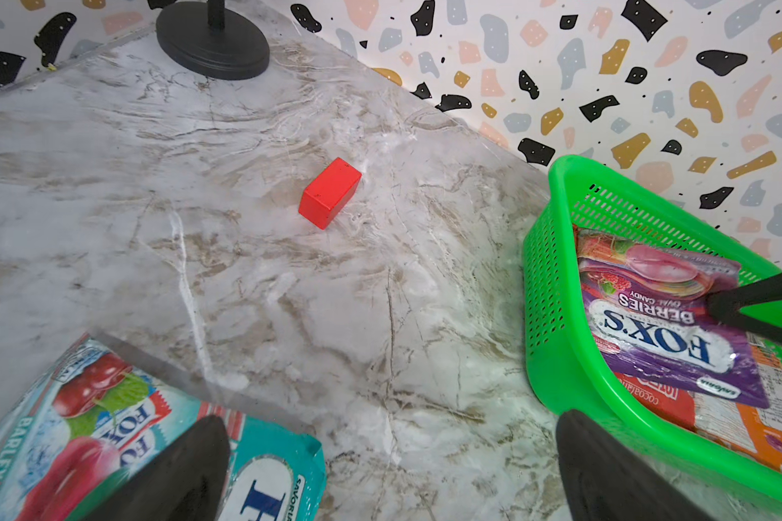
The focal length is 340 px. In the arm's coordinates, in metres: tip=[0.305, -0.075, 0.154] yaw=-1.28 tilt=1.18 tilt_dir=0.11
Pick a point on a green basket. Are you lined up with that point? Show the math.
Green basket: at (597, 200)
Going straight down, the gripper lands at: (300, 477)
Offset right in the picture ≈ 0.270 m
Offset up in the picture ≈ 0.239 m
Picture right, in the arm's axes = (cos(yaw), sin(yaw)) = (cos(-1.28), sin(-1.28)) = (0.287, -0.958)
Picture up, in the arm's axes = (-sin(yaw), cos(yaw)) = (0.958, 0.287)
Move = offset right × picture right + offset up × picture up = 0.270 × (0.287, -0.958) + 0.239 × (0.958, 0.287) = (0.306, -0.190) m
Target = tip + move = (0.305, -0.075) + (0.306, -0.190) = (0.611, -0.265) m
Length of the move = √(0.306² + (-0.190)²) = 0.360 m
Lined up (within 0.02 m)? 0.360 ≥ 0.02, so no
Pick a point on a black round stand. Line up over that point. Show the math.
Black round stand: at (210, 40)
Going straight down, the gripper lands at: (300, 477)
Offset right in the picture ≈ -0.150 m
Offset up in the picture ≈ 0.349 m
Picture right, in the arm's axes = (cos(yaw), sin(yaw)) = (cos(-1.28), sin(-1.28)) = (0.287, -0.958)
Picture up, in the arm's axes = (-sin(yaw), cos(yaw)) = (0.958, 0.287)
Move = offset right × picture right + offset up × picture up = -0.150 × (0.287, -0.958) + 0.349 × (0.958, 0.287) = (0.291, 0.244) m
Target = tip + move = (0.305, -0.075) + (0.291, 0.244) = (0.596, 0.169) m
Length of the move = √(0.291² + 0.244²) = 0.380 m
Lined up before moving (within 0.02 m)? 0.380 ≥ 0.02, so no
